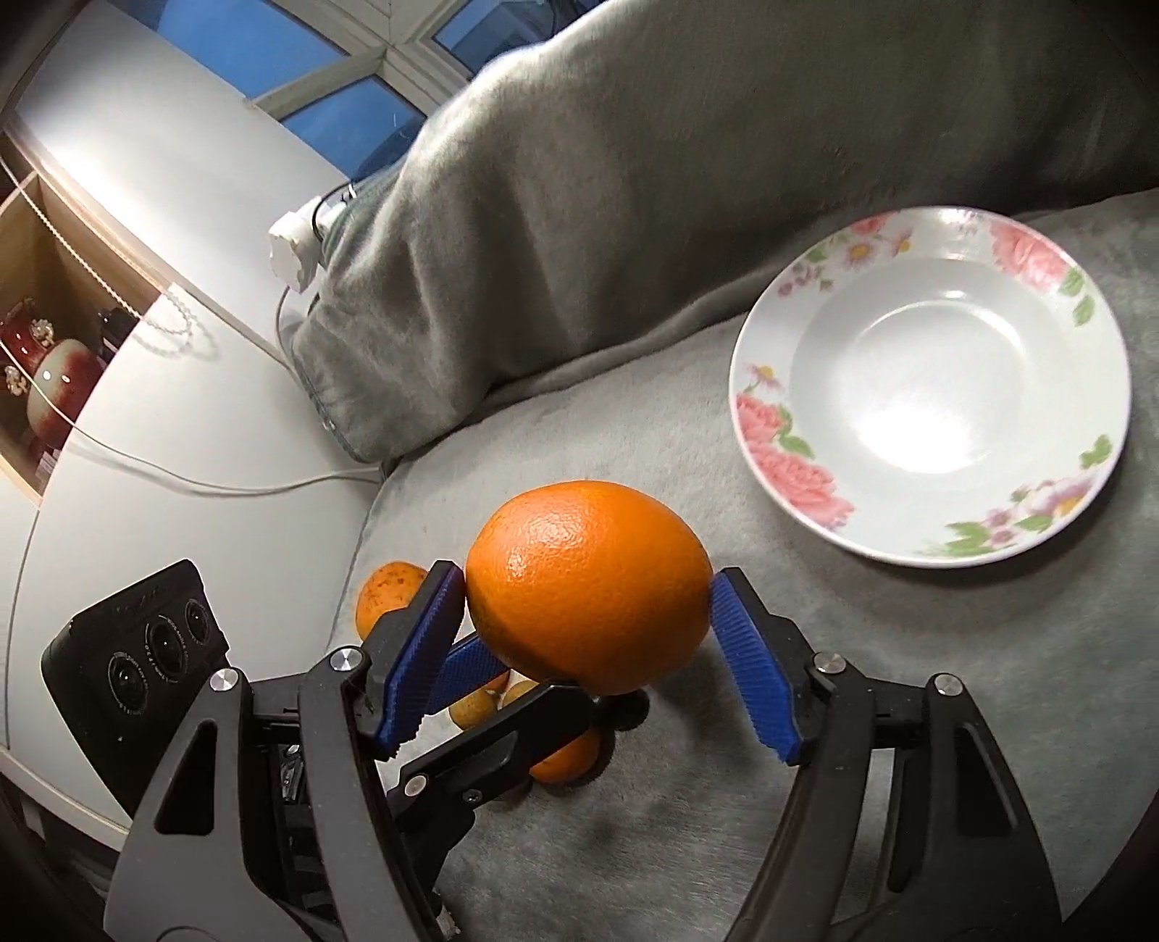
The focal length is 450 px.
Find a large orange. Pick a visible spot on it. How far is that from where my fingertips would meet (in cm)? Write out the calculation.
Where the fingertips would meet: pixel (586, 581), depth ≈ 12.9 cm
Large orange: pixel (589, 580), depth ≈ 10.2 cm
Forward = object depth - fingertip depth = 10.2 - 12.9 = -2.7 cm
Right of the fingertips ≈ 0.0 cm
Down from the fingertips ≈ -0.8 cm
Straight-line distance = √(forward² + right² + down²) = √((-2.7)² + 0.0² + (-0.8)²) = 2.8 cm
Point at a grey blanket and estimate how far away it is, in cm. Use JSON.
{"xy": [613, 191], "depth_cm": 20.1}
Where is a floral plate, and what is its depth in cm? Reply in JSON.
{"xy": [931, 380], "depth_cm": 14.0}
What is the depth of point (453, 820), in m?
0.075
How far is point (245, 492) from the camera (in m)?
0.377
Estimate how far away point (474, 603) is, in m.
0.111
